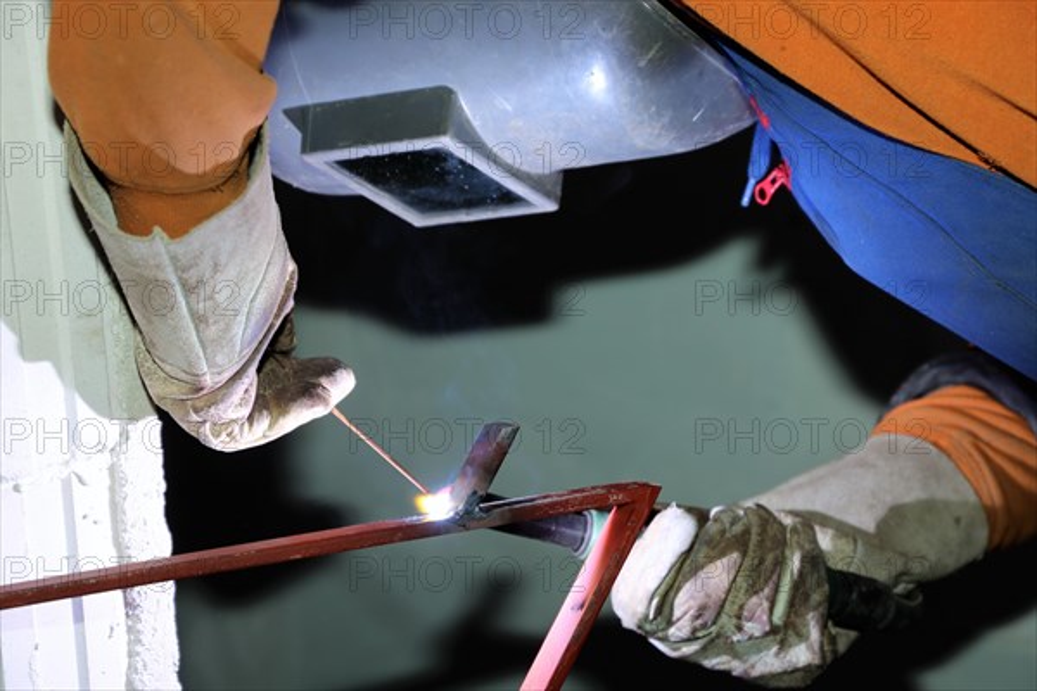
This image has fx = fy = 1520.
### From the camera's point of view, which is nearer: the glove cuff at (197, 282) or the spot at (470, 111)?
The glove cuff at (197, 282)

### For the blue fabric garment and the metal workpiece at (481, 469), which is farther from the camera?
The blue fabric garment

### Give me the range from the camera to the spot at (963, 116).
97.0 centimetres

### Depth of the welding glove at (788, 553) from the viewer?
116.5 centimetres

